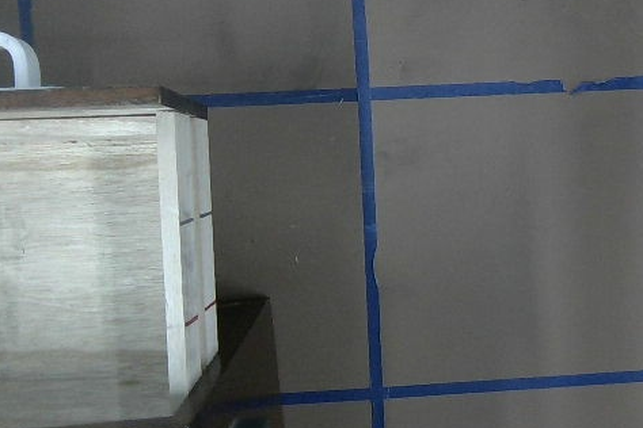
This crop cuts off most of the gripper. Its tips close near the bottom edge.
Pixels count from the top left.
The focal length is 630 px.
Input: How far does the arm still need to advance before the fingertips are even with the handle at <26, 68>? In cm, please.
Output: 16.7 centimetres
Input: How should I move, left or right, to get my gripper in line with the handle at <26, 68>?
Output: left
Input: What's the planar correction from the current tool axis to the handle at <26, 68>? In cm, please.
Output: 20.8 centimetres left / 10.7 centimetres up
